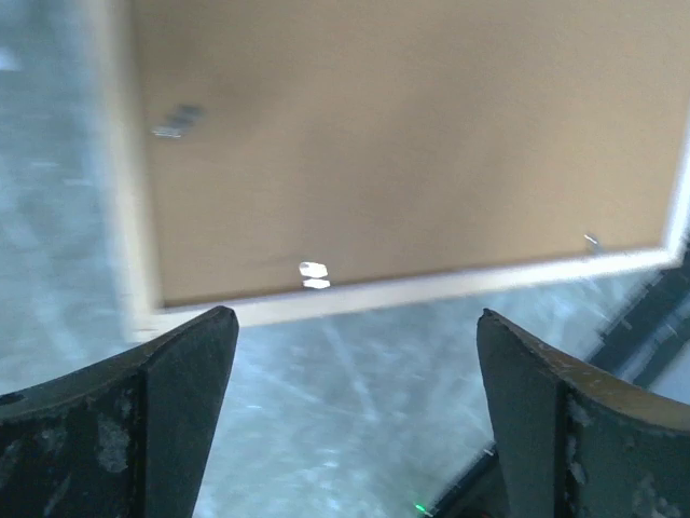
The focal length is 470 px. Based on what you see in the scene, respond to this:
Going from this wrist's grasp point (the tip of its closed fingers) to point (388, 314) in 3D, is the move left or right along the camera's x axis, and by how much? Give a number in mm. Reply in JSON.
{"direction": "right", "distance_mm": 29}

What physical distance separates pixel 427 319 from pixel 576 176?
159 millimetres

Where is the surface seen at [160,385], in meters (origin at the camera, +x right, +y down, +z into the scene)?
(-0.038, 0.026, 0.099)

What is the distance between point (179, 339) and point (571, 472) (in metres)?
0.09

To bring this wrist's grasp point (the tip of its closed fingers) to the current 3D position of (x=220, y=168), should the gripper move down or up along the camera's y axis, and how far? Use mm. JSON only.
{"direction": "up", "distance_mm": 69}

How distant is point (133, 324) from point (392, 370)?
0.18 metres

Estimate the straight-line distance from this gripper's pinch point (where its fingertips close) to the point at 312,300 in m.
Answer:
0.16

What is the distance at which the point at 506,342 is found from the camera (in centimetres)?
11.5

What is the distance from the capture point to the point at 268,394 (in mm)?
321

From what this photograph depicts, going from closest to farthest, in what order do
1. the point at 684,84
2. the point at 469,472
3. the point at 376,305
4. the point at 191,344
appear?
the point at 191,344 → the point at 376,305 → the point at 684,84 → the point at 469,472

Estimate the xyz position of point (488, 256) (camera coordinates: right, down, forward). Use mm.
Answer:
(107, -2, 341)

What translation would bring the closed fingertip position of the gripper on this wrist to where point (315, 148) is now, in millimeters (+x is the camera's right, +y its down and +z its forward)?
(-20, -84, 131)

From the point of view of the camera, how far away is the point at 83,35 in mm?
229

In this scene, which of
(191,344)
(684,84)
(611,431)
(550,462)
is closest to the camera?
(611,431)

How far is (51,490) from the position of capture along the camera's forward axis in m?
0.07

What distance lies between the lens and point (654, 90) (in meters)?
0.35

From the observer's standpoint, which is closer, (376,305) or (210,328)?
(210,328)

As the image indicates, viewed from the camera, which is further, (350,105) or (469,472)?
(469,472)

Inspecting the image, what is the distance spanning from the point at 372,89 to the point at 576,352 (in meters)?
0.30

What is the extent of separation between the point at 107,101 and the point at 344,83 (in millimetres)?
126

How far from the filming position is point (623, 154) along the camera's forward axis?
355 millimetres

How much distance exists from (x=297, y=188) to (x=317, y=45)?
81 millimetres

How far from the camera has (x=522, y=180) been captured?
33.1 centimetres

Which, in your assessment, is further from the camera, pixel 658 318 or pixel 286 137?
pixel 658 318

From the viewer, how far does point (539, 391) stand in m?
0.09

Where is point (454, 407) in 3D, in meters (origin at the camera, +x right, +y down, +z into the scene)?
(0.092, 0.124, 0.382)

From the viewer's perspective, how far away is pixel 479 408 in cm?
39.3
